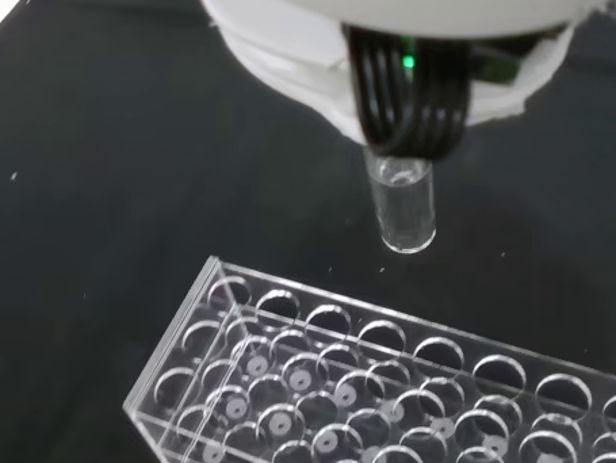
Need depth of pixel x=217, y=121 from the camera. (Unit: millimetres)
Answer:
approx. 519 millimetres
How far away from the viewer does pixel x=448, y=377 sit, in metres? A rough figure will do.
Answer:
approx. 0.39 metres
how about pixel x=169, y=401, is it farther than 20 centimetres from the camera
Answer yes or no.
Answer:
yes
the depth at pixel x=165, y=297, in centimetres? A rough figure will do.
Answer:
approx. 45 centimetres
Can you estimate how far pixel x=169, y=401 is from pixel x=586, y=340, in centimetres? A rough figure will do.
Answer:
approx. 20 centimetres
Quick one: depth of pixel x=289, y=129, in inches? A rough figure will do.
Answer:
approx. 20 inches
